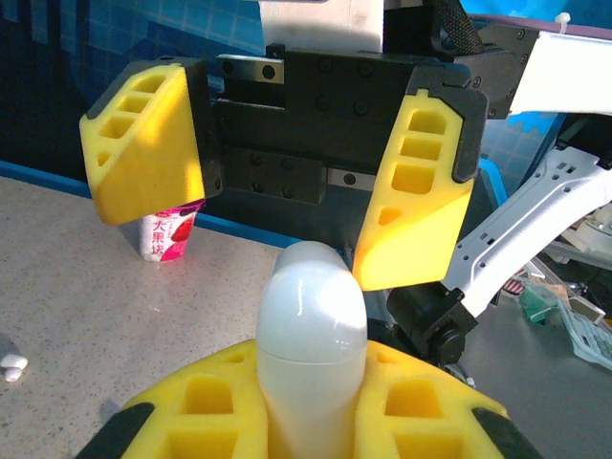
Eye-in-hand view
The actual distance between the beige tabletop at x=97, y=288 and the smooth white pill-shaped charging case at x=311, y=329 is close to 47.6 cm.
The range from the camera to the beige tabletop at x=97, y=288 is 45.8 cm.
With the smooth white pill-shaped charging case at x=311, y=329 set to zero depth, the spot at pixel x=166, y=224 sits at 43.5 cm.
Of the spot at pixel x=58, y=142 and the spot at pixel x=195, y=14, the camera is farther from the spot at pixel x=58, y=142.
Of the two, the spot at pixel x=17, y=170 and the spot at pixel x=397, y=31, the farther is the spot at pixel x=17, y=170.
